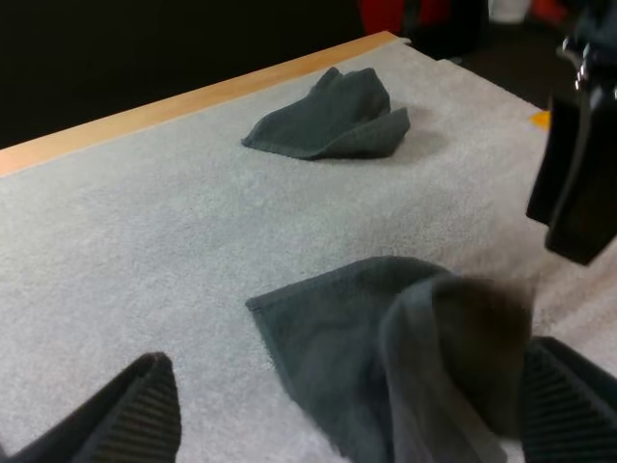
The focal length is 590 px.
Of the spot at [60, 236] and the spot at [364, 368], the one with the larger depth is the spot at [60, 236].
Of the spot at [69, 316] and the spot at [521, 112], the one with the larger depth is the spot at [521, 112].
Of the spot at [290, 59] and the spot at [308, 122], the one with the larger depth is the spot at [290, 59].
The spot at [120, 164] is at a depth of 67.3 cm.
